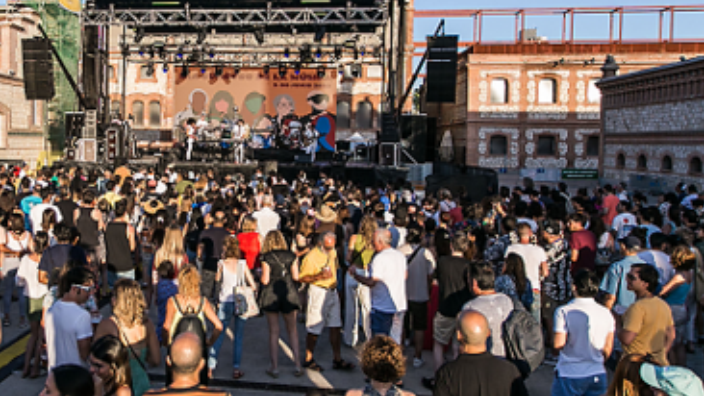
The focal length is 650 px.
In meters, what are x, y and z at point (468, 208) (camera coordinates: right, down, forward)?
(1.75, 0.15, 10.88)

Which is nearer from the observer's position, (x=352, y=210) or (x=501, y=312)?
(x=501, y=312)

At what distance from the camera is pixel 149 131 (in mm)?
34712

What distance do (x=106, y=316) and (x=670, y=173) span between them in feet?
78.4

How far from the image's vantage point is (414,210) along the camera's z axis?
10054 mm

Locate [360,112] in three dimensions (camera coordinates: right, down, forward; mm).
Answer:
(269, -4627, 35549)

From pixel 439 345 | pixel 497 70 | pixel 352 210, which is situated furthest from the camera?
pixel 497 70

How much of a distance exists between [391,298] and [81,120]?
17153 mm

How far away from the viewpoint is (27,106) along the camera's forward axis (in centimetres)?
2912

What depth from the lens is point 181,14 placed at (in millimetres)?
21991

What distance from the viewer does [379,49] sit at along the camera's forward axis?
25.3 meters

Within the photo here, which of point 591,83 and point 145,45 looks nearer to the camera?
point 145,45

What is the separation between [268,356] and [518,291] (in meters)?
2.72

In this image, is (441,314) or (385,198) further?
(385,198)

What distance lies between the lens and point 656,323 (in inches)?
199

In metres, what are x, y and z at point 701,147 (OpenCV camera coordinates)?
(10.83, -1.69, 23.26)

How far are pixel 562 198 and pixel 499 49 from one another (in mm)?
23968

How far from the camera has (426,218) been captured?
9.55 m

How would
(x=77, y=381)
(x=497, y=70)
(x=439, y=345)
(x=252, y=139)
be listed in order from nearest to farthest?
1. (x=77, y=381)
2. (x=439, y=345)
3. (x=252, y=139)
4. (x=497, y=70)

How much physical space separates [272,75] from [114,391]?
30.6 m

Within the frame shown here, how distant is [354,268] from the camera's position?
7105 millimetres

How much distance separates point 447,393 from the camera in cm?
369

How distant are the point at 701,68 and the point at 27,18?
27175 mm
